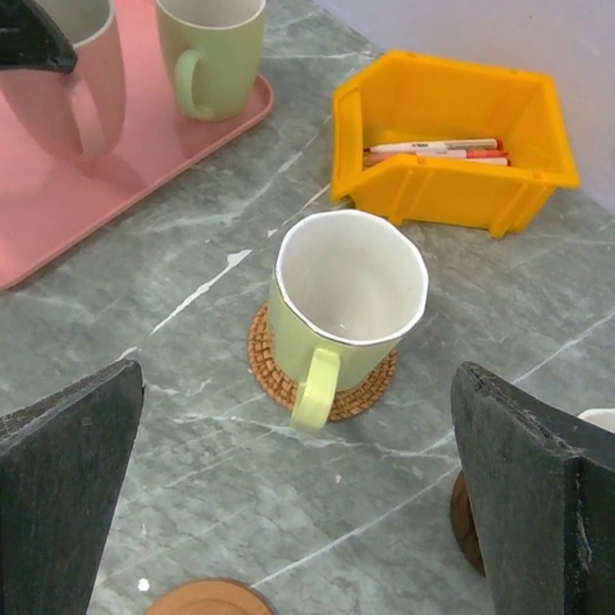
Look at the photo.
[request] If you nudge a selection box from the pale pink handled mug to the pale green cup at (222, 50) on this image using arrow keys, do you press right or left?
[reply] right
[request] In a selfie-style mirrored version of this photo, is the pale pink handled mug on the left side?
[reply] no
